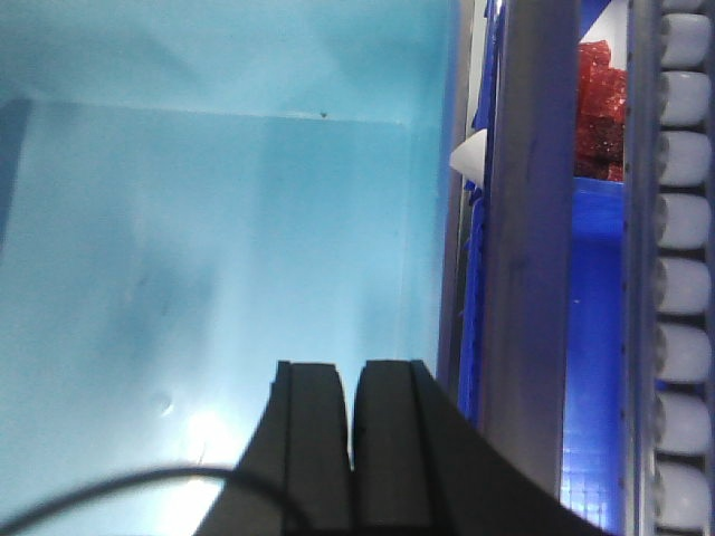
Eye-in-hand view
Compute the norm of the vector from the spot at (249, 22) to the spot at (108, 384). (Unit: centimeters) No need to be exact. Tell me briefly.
17cm
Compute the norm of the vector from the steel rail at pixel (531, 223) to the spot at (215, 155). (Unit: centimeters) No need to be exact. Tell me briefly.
15cm
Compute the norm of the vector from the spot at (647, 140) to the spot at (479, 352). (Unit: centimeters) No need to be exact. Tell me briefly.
15cm
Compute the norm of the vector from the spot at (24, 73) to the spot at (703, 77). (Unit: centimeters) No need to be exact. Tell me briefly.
34cm
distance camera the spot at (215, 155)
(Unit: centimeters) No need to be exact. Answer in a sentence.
I'd say 27cm.
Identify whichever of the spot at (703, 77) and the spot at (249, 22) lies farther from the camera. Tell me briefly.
the spot at (703, 77)
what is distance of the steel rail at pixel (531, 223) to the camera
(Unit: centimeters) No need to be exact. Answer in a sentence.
The depth is 25cm.
